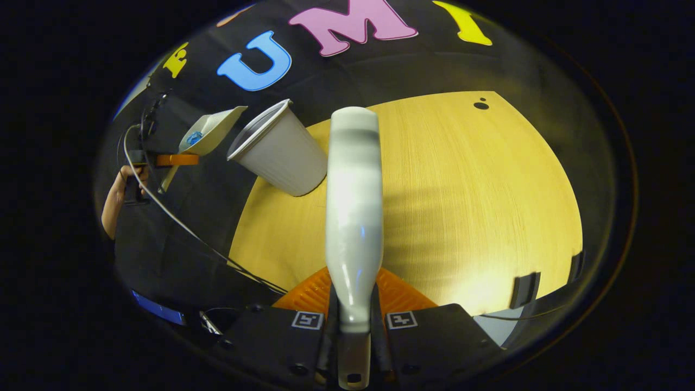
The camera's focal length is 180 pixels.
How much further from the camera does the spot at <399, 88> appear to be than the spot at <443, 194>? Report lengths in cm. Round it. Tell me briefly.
Just about 19 cm.

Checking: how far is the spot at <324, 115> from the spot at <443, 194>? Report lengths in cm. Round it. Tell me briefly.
Roughly 61 cm in a straight line.

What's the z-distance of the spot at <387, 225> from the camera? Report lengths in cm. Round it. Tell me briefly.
Around 33 cm.

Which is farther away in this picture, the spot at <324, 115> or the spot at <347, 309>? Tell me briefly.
I'd go with the spot at <324, 115>.

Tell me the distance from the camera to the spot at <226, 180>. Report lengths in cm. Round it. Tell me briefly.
Looks like 62 cm.

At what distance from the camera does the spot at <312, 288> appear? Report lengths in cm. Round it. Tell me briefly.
About 10 cm from the camera.

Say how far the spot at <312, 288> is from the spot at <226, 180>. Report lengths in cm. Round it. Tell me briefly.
Just about 74 cm.

